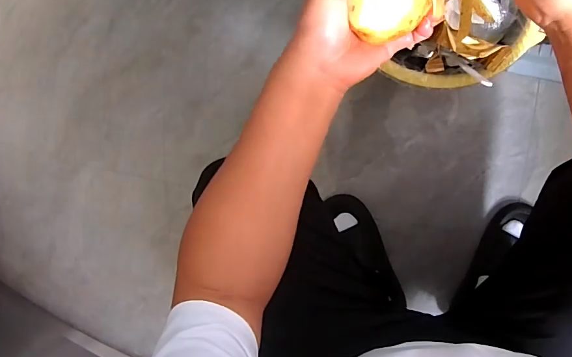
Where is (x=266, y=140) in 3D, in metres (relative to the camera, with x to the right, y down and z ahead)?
(-0.017, -0.032, 0.338)

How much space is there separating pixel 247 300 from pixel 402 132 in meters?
0.499

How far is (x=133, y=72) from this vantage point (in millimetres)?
881

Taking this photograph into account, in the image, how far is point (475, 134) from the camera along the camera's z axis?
2.261 ft

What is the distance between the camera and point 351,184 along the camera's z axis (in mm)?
786

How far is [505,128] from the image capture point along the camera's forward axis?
0.668 meters

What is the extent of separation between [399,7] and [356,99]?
0.456m

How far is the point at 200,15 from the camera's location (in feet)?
2.634

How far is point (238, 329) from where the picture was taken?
0.322 m

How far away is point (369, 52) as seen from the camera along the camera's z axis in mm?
334

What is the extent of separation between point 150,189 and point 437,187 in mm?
684

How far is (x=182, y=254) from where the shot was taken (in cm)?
36.8

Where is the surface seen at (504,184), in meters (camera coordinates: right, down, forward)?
(0.418, 0.015, 0.690)

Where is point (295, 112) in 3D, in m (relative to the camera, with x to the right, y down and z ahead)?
(0.007, -0.056, 0.338)

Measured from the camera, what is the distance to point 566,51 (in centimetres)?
26.1
